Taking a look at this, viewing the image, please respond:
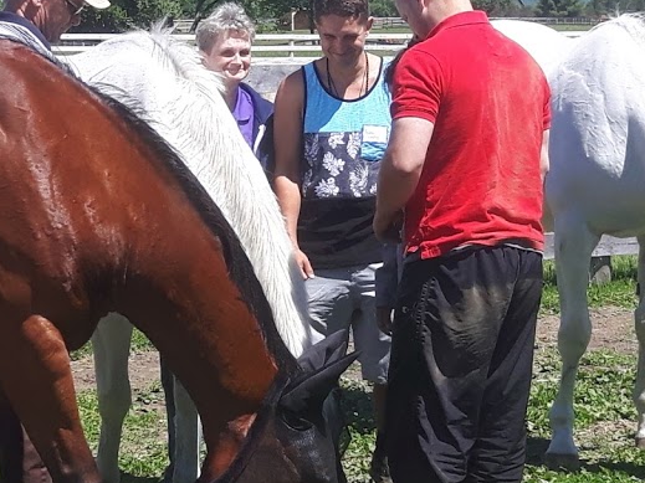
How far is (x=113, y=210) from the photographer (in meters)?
3.78

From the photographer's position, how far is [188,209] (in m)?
3.86

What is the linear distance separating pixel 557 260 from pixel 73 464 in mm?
2901

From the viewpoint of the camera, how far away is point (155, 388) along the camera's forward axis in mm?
7130

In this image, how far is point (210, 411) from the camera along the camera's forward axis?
3.90 m

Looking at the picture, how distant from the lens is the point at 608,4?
63733mm

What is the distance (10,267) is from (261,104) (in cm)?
221

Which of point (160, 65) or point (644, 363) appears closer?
point (160, 65)

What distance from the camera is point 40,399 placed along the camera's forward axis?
3.77 meters

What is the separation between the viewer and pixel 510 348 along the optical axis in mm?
4238

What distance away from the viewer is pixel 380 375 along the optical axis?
5234 millimetres

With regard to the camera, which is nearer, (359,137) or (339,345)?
(339,345)

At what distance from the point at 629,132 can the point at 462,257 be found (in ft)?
6.38

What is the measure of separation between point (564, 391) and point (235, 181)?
2451mm

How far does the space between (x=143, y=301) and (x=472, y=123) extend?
1226 mm

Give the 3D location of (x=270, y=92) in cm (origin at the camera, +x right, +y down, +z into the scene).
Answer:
(-37, -105, 867)

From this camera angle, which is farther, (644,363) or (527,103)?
(644,363)

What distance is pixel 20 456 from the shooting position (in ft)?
14.2

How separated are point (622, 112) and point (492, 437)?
2.13 metres

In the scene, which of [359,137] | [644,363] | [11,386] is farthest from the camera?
[644,363]

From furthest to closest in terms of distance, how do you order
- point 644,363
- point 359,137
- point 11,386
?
1. point 644,363
2. point 359,137
3. point 11,386

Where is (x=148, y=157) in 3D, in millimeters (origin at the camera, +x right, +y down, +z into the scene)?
(-551, -268, 3890)

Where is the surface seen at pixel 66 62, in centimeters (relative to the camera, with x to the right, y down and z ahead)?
(-93, -65, 448)
